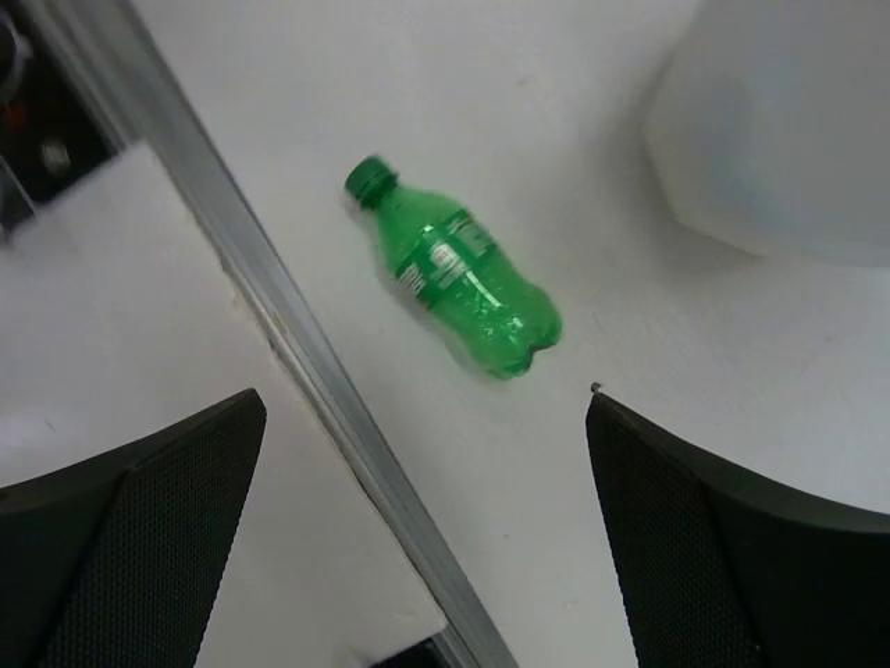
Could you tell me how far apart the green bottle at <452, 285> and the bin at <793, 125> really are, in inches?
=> 7.2 inches
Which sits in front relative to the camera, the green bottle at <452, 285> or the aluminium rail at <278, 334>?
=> The green bottle
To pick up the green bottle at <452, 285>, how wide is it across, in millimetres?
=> 56 millimetres
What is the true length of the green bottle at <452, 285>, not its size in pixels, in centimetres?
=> 15.7 centimetres
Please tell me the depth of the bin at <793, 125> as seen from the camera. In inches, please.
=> 6.8 inches
